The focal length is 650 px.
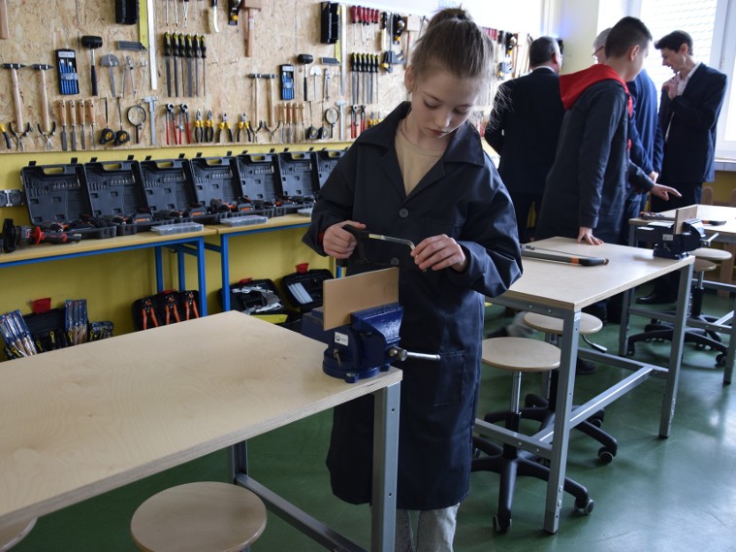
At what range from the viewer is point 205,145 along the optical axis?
12.1 feet

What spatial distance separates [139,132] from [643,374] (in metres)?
2.72

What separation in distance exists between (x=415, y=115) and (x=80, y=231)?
6.82 ft

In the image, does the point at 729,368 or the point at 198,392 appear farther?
the point at 729,368

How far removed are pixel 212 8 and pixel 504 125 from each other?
1832mm

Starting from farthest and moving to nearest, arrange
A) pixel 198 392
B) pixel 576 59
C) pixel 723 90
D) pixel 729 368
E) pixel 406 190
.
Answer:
pixel 576 59
pixel 723 90
pixel 729 368
pixel 406 190
pixel 198 392

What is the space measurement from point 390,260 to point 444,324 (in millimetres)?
205

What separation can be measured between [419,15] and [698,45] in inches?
99.3

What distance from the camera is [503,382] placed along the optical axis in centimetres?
326

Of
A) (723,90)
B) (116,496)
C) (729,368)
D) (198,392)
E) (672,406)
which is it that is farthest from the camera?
(723,90)

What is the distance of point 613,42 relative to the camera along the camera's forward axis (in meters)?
2.84

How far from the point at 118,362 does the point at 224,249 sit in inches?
81.9

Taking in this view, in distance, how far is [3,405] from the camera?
1100 mm

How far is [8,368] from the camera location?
1.27 metres

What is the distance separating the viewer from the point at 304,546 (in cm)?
194

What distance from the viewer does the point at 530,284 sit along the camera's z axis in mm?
2037

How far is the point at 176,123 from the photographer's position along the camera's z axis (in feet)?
11.6

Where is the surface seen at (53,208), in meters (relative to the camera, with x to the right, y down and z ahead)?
(-1.52, -0.33, 3.10)

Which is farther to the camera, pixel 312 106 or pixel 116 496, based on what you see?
pixel 312 106

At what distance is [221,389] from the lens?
118cm

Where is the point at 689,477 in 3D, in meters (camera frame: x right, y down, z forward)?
(1.18, 0.74, 2.39)

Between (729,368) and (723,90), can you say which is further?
(723,90)

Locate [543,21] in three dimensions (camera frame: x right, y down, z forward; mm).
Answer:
(1523, -2207, 5657)
